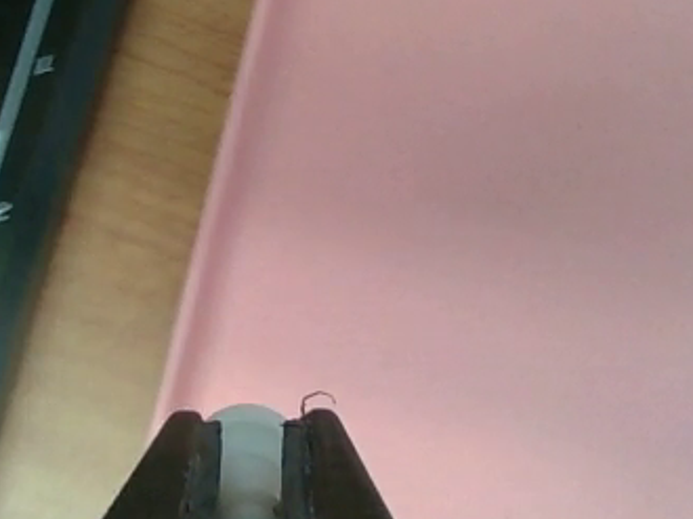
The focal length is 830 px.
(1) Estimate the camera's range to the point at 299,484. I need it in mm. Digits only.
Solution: 73
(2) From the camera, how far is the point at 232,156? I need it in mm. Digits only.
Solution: 169
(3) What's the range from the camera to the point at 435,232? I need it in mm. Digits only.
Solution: 183
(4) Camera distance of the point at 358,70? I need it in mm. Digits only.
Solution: 178
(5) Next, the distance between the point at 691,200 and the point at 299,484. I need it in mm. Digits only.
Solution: 143
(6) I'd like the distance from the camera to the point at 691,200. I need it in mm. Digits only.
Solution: 188
